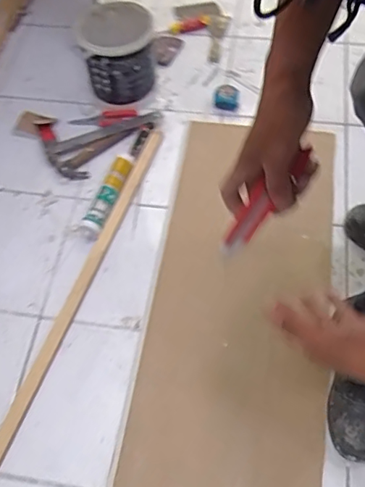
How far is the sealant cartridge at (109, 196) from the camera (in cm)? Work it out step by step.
Edges: (129, 154), (86, 235)
True size ~ 20.8 cm
Apparent size = sqrt((129 - 86)**2 + (235 - 154)**2) = 92 px
Focal length ~ 500 px
Distance = focal length * true size / apparent size = 500 * 20.8 / 92 = 113.0 cm
